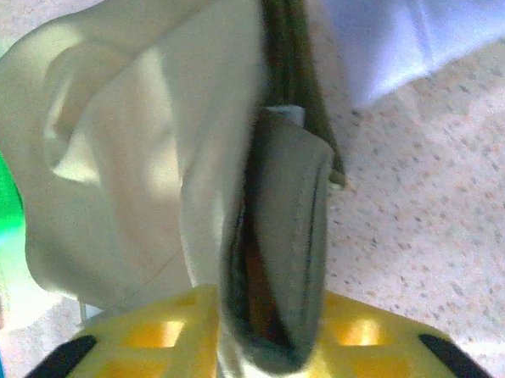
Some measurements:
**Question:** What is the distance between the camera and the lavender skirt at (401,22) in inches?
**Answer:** The lavender skirt at (401,22) sits 3.2 inches from the camera.

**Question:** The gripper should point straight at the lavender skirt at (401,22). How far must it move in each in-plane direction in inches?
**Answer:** For a straight-on approach to the lavender skirt at (401,22), shift the end effector 1.4 inches to the right and 2.8 inches up.

